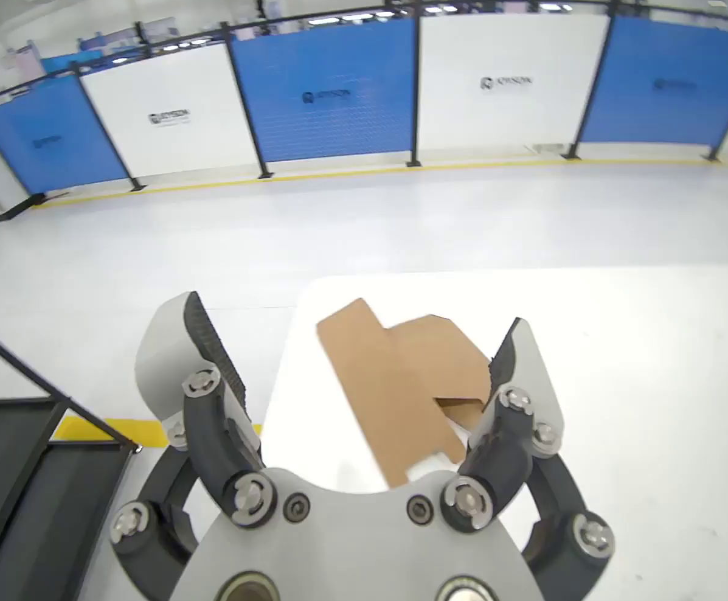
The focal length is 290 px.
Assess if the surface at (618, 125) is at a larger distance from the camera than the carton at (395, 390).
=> Yes
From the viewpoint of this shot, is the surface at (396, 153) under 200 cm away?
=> No
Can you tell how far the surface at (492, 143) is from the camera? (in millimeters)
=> 2333 mm
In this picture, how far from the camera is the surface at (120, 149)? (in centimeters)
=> 244.7 cm
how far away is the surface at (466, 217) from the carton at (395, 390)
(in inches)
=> 72.1 in
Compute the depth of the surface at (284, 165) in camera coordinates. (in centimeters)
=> 263.8 cm
